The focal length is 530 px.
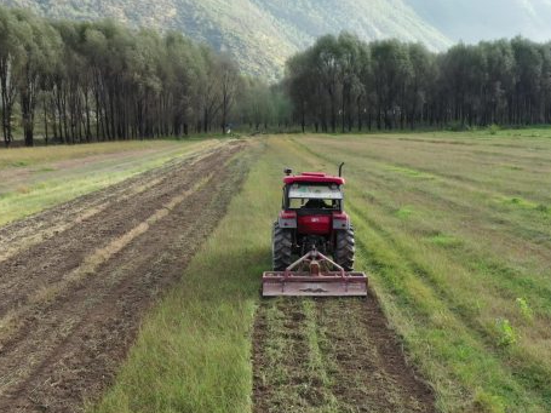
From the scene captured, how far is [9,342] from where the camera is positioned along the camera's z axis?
7.69m

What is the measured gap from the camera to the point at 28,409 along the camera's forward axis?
577 centimetres

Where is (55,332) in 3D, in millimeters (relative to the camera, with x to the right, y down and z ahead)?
(-3248, 1863, 7958)

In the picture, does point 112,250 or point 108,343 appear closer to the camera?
point 108,343

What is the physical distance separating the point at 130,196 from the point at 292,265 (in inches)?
587

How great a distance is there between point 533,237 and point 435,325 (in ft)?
23.7

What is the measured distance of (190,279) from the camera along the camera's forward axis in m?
10.5

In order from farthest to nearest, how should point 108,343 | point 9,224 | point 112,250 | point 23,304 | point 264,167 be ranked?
point 264,167
point 9,224
point 112,250
point 23,304
point 108,343

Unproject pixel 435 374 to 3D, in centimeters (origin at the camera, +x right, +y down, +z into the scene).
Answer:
(193, 203, 622)

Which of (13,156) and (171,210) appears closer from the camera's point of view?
(171,210)

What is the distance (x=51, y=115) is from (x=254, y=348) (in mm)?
73161

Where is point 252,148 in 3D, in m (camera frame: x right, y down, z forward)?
(-2.43, -6.24, 56.85)

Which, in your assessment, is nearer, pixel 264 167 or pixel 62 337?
pixel 62 337

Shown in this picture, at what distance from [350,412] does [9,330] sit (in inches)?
214

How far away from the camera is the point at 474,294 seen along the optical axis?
9.11 m

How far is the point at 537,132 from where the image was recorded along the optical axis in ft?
236

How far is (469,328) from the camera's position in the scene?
7645mm

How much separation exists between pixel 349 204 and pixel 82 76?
6524 centimetres

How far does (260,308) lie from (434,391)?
3.59 m

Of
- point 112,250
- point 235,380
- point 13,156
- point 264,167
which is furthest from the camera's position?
point 13,156

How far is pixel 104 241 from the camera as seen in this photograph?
14.2m

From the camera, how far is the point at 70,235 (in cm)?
1509

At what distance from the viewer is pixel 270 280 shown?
948 cm
